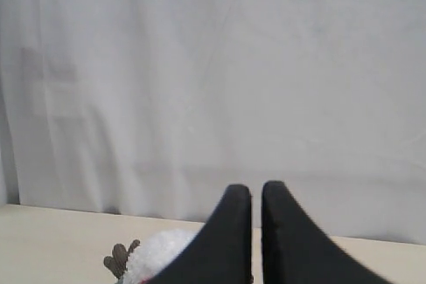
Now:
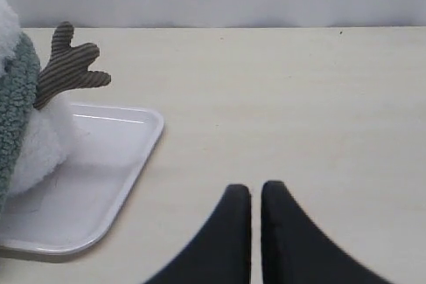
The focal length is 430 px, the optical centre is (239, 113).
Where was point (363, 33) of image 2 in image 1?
out of view
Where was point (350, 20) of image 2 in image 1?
out of view
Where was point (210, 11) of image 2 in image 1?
[335, 222]
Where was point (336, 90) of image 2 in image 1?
out of view
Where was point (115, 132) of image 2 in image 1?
out of view
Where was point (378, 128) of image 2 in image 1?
out of view
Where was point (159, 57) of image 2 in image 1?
hidden
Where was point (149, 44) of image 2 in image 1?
hidden
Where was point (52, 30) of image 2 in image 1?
hidden
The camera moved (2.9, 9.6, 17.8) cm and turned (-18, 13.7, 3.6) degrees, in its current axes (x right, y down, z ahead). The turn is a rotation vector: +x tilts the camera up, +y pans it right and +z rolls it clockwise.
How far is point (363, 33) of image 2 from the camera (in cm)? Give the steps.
Match in image 1: out of view, so can't triangulate
Estimated depth ≈ 68.4 cm
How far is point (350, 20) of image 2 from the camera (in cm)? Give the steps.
Match in image 1: out of view, so can't triangulate
Estimated depth ≈ 70.3 cm
